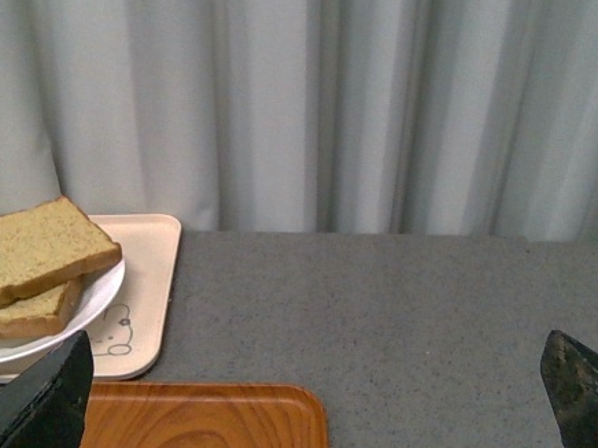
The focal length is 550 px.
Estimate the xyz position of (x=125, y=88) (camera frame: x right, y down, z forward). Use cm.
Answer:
(-19.0, -14.9, 58.5)

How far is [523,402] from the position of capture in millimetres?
460

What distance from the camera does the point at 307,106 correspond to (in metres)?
0.605

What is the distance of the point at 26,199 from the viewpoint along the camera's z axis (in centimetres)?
64.7

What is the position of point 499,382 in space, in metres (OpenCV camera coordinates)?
(0.171, 0.136, 0.478)

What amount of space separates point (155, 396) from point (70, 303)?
12.9 centimetres

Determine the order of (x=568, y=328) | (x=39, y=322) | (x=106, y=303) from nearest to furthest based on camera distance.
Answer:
(x=39, y=322) < (x=106, y=303) < (x=568, y=328)

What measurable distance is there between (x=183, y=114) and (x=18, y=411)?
563 mm

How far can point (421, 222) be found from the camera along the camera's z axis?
70.8 cm

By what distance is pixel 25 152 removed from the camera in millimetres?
611

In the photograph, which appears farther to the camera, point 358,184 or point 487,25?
point 358,184

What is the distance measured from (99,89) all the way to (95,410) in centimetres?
34.3

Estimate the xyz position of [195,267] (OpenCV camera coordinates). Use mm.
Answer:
(-117, 50, 612)

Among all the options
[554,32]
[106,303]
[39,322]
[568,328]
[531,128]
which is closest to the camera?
[39,322]

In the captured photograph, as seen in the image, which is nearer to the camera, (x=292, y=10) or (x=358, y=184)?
(x=292, y=10)

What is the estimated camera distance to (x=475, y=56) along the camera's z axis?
1.952 ft

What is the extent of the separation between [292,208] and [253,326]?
0.621 ft

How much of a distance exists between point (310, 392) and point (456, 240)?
0.326 m

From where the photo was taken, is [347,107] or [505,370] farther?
[347,107]

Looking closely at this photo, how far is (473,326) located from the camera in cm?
54.1

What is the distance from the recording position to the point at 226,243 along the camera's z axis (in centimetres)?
66.1

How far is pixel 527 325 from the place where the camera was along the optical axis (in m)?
0.545

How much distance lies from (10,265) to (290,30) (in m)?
0.360
